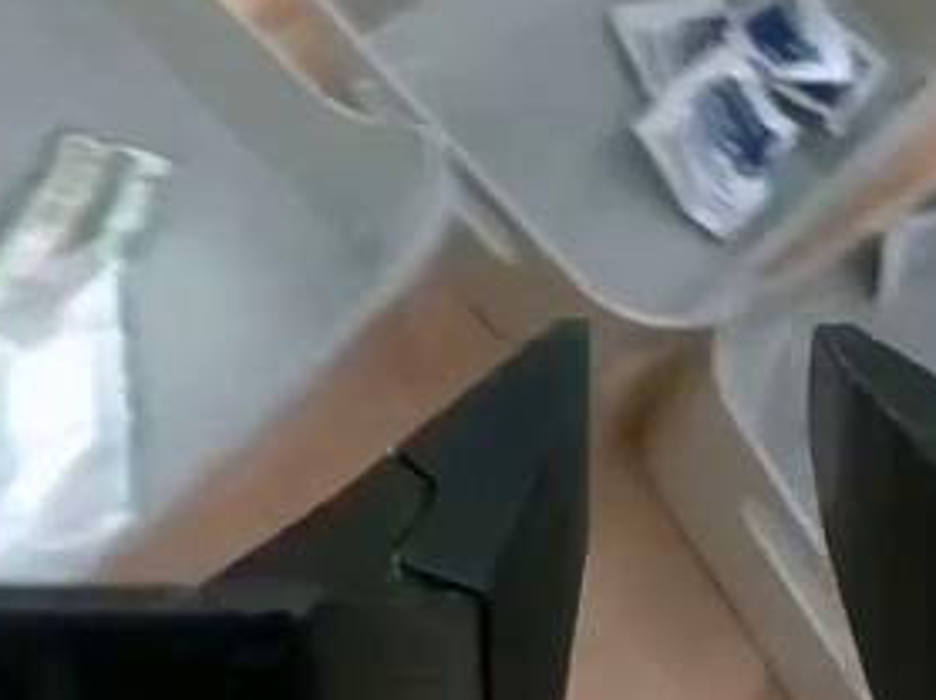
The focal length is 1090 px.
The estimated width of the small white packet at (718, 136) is 5 centimetres.
